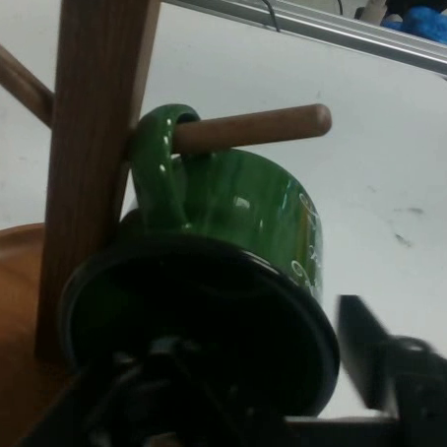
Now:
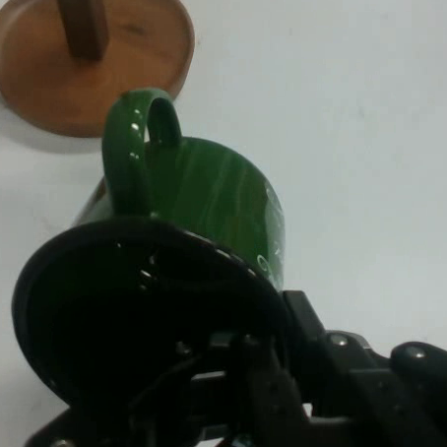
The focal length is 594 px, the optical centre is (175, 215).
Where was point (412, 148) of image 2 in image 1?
out of view
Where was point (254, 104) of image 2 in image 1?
out of view
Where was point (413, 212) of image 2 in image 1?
out of view
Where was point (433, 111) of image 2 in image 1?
out of view
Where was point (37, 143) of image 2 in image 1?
out of view
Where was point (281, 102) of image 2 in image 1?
out of view
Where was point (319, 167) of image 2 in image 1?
out of view
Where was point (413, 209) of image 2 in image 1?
out of view
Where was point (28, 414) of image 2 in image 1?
out of view
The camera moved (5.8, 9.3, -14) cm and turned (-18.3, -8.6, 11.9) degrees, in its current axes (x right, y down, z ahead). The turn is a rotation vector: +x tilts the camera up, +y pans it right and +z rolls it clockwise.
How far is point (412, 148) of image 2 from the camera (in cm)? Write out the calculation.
In image 1: out of view, so can't triangulate
Estimated depth ≈ 40.0 cm
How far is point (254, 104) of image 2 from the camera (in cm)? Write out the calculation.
In image 1: out of view, so can't triangulate
Estimated depth ≈ 42.2 cm
